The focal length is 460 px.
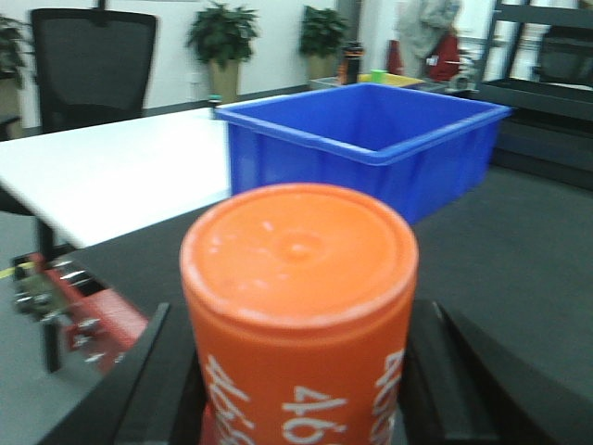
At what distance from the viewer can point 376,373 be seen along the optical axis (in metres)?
0.09

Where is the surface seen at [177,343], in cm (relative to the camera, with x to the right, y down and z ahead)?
(-2.5, 2.9, 9.7)

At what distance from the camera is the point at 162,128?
1520 mm

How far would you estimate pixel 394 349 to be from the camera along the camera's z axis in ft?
0.29

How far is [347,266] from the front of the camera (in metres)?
0.09

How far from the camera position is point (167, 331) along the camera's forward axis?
0.10m

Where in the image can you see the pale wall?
(173, 56)

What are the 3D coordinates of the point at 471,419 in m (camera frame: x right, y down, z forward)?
(0.029, 0.036, 0.078)

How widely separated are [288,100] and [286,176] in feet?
0.72

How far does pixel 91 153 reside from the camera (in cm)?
125.5

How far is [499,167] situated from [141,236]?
0.79 m

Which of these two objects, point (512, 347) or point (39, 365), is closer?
point (512, 347)

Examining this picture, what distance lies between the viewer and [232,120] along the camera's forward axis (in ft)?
2.48

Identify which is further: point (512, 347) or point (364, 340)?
point (512, 347)

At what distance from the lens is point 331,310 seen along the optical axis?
78 millimetres

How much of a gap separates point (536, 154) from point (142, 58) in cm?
171.5

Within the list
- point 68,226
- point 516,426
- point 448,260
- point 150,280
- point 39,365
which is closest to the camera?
point 516,426

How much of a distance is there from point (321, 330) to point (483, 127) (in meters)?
0.87
